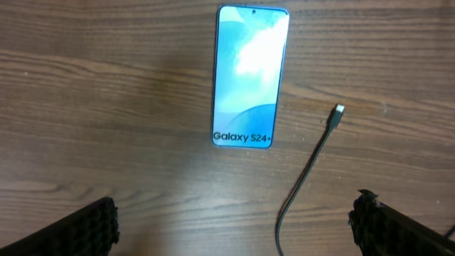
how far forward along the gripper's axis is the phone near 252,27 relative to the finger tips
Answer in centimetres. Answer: 19.7 centimetres
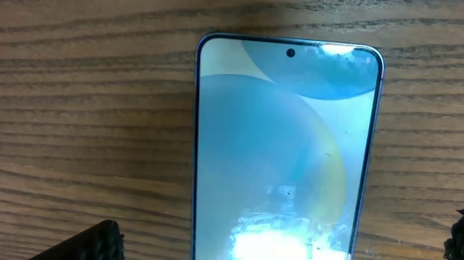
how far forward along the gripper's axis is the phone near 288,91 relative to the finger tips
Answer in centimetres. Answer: 5.4 centimetres
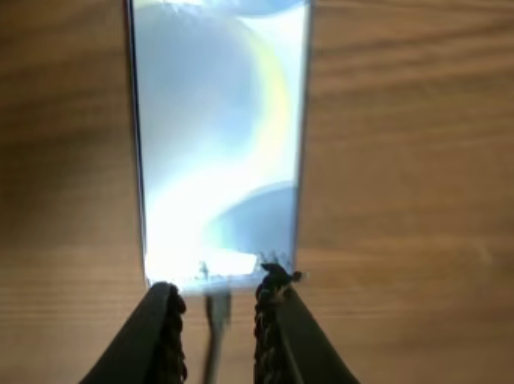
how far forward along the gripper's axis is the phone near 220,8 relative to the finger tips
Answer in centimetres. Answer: 12.7 centimetres
